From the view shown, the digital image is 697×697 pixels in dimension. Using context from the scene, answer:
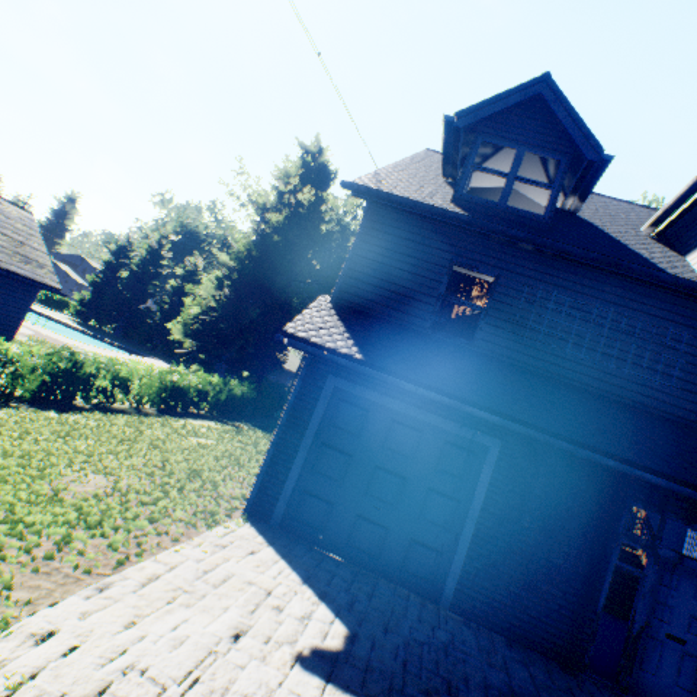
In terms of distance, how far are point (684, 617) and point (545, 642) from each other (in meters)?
2.30

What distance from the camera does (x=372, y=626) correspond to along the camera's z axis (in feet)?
22.1

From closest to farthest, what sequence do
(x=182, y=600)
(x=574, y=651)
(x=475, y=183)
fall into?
1. (x=182, y=600)
2. (x=574, y=651)
3. (x=475, y=183)

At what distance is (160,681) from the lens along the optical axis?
4.33 m

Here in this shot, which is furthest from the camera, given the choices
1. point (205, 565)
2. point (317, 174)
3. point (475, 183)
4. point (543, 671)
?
point (317, 174)

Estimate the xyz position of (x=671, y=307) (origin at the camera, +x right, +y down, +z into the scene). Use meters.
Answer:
(6.08, -0.80, 8.35)

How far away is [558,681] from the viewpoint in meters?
7.23

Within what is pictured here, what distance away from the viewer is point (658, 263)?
28.3ft

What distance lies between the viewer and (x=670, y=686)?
766cm

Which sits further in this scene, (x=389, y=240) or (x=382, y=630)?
(x=389, y=240)

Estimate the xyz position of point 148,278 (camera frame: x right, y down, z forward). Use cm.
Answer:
(-2315, -850, 5515)

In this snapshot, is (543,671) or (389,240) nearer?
(543,671)

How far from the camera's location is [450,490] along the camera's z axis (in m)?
8.68

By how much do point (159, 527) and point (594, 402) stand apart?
24.3ft

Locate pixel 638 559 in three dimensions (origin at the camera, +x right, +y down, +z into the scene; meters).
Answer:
(8.93, 6.41, 14.41)

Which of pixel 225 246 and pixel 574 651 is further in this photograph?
pixel 225 246

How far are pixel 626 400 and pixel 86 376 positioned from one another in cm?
1580

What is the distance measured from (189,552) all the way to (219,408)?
20.3 metres

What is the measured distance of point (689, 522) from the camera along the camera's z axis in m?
7.81

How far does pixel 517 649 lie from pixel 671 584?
280 centimetres

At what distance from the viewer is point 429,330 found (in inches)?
359

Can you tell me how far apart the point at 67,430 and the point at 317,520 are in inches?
271

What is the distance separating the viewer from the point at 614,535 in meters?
8.02
